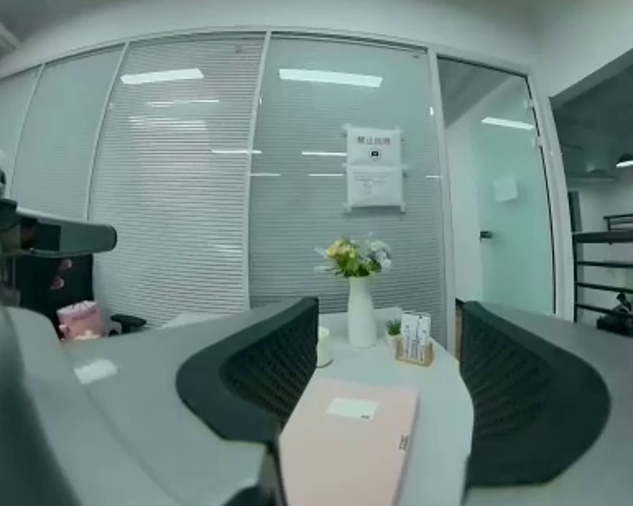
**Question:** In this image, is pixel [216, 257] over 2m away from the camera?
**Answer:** No

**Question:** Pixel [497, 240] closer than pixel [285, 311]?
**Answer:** No

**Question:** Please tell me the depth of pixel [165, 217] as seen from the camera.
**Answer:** Approximately 1.34m

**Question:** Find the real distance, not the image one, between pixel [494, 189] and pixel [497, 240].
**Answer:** Approximately 0.47m

